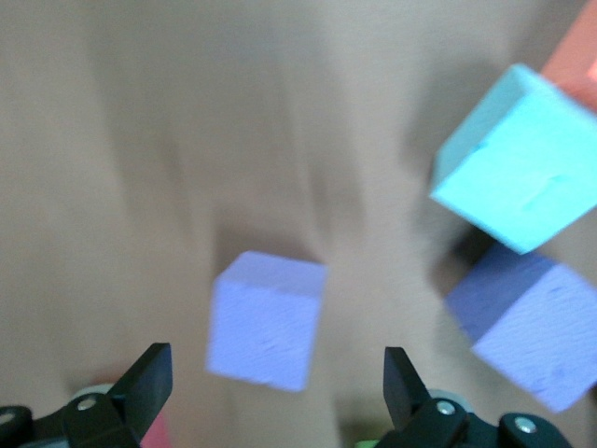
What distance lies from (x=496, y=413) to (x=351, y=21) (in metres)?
0.28

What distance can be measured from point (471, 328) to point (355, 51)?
6.99 inches

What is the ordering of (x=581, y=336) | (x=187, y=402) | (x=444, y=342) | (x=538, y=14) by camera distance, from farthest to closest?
(x=187, y=402) → (x=444, y=342) → (x=538, y=14) → (x=581, y=336)

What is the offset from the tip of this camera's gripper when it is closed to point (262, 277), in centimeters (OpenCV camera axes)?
(-1.2, -3.3, 4.8)

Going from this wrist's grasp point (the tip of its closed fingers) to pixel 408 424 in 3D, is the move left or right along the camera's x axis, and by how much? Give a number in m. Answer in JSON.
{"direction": "right", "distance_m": 0.038}

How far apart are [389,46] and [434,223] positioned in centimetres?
11.5

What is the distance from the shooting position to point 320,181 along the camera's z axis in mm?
241

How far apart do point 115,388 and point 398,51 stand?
0.23 m

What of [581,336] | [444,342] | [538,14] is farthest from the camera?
[444,342]

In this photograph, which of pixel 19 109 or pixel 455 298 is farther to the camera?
pixel 19 109

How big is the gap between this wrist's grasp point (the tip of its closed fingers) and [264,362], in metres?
0.04

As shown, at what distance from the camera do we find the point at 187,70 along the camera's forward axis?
0.24 m

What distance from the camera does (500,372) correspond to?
0.25m

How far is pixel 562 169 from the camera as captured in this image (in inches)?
6.40

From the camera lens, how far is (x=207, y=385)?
27.9 cm

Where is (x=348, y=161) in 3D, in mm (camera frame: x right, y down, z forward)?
(31, -44, 236)

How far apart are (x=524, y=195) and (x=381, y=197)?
8.7 cm

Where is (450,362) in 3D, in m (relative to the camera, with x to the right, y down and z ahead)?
(0.105, 0.095, 0.254)

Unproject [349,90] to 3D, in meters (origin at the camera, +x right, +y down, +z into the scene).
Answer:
(0.030, -0.087, 0.228)

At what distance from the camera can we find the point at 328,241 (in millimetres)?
248

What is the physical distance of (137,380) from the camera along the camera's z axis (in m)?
0.12

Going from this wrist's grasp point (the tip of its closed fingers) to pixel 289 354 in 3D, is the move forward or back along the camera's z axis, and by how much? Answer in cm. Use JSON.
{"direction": "forward", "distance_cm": 3.9}

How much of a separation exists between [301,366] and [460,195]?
4.92 inches

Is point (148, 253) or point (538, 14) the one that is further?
point (148, 253)

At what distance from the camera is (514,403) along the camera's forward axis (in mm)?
254

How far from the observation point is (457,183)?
0.18 meters

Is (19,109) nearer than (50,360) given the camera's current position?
Yes
